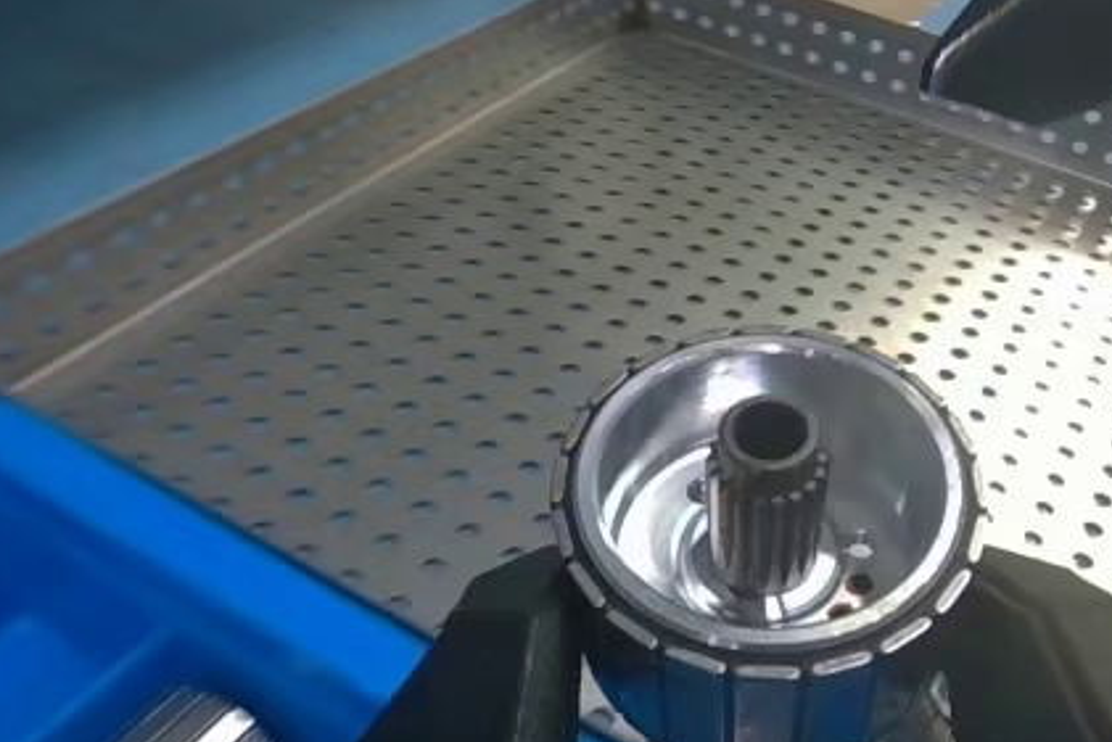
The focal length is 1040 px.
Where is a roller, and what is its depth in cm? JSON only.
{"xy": [764, 542], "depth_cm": 8.8}
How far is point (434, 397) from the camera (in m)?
0.321
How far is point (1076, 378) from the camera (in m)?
0.362
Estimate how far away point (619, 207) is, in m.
0.410
